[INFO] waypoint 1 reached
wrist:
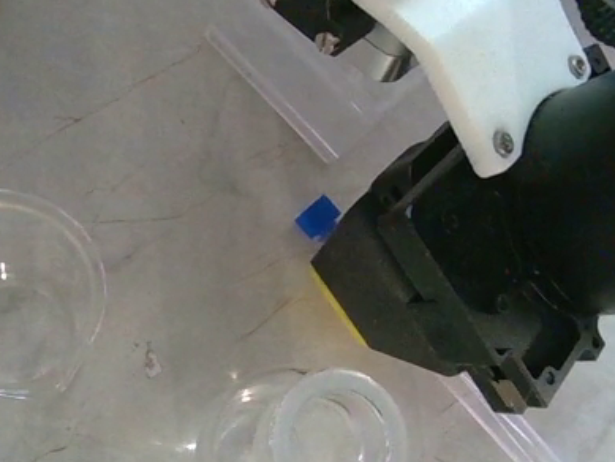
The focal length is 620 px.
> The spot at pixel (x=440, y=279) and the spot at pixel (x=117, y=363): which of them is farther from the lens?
spot at pixel (x=117, y=363)
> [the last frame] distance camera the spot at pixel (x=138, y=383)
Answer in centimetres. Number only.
19.8
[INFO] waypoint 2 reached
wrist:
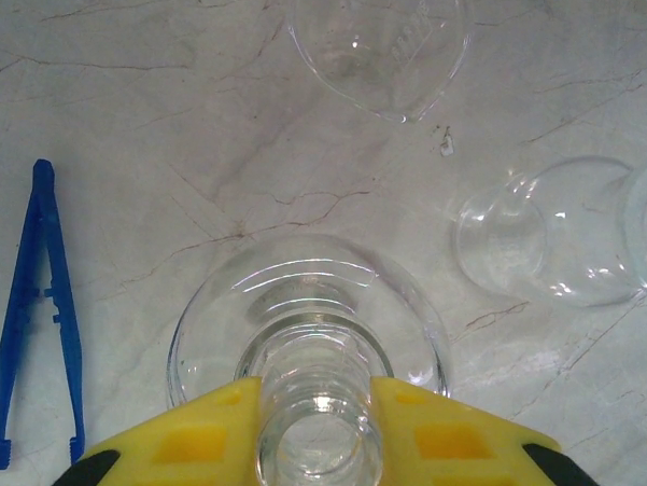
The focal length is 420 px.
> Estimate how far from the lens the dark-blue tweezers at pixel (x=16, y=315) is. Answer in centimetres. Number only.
14.4
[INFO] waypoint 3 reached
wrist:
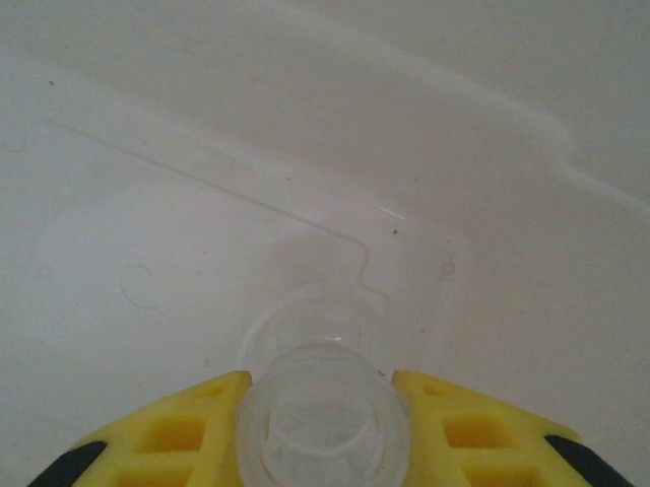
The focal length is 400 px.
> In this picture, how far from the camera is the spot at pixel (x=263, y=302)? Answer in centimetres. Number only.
20.0
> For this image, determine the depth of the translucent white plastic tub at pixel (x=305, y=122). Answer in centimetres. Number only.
20.0
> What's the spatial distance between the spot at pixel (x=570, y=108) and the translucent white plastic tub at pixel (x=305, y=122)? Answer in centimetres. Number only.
14.1
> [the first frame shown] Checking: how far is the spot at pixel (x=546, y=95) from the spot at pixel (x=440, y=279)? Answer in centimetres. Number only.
5.4
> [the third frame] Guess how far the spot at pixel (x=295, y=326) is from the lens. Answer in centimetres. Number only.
20.3
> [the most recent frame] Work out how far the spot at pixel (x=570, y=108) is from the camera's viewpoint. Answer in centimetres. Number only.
21.0
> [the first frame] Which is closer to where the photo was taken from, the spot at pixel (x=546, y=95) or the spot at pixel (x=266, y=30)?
spot at pixel (x=546, y=95)
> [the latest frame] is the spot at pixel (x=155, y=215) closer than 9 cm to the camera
No
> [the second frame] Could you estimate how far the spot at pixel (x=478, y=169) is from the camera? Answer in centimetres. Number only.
17.0
